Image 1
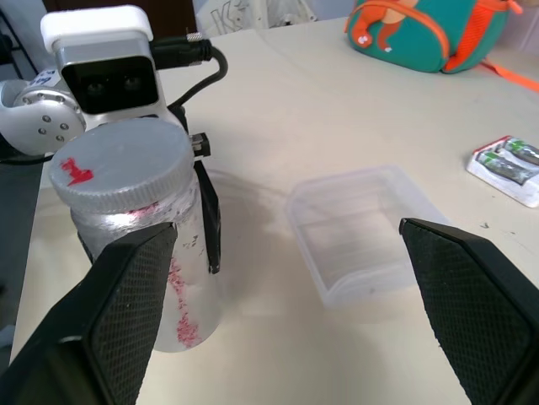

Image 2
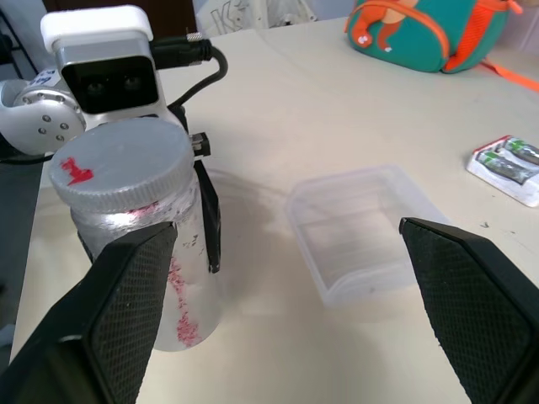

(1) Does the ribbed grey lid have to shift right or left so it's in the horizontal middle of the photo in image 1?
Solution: right
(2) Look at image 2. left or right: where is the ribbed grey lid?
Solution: left
